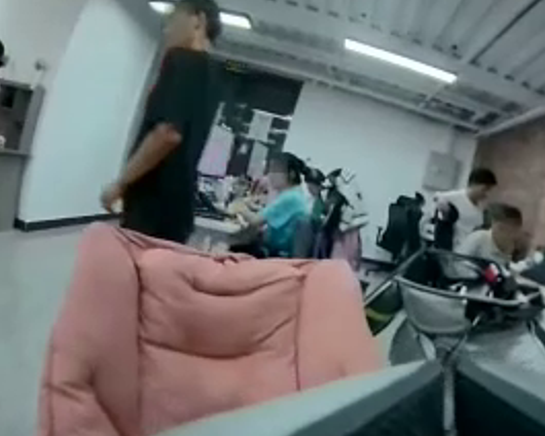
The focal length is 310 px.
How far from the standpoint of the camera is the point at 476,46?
96.70 inches

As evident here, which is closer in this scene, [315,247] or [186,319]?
[186,319]

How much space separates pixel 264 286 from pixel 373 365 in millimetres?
309

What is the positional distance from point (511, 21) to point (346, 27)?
180.0 cm

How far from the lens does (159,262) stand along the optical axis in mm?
741

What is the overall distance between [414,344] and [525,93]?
3.661m

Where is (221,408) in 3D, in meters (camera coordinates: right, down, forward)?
(-0.139, 0.399, 0.667)

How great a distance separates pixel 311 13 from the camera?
3.156m

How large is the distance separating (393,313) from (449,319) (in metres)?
0.190

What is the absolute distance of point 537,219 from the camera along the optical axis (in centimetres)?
229.5

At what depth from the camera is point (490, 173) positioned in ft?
6.622

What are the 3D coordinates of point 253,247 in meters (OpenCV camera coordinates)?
(-0.114, 0.180, 2.018)

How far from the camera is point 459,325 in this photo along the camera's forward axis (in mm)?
695

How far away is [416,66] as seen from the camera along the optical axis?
108.00 inches

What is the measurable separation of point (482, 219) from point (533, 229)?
97.5cm

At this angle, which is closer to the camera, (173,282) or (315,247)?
(173,282)

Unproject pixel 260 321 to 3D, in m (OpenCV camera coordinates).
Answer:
(-0.038, 0.238, 0.749)

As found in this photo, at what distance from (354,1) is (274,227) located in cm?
240.1

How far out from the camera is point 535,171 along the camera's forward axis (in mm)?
2474

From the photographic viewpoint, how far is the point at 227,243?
1686 millimetres
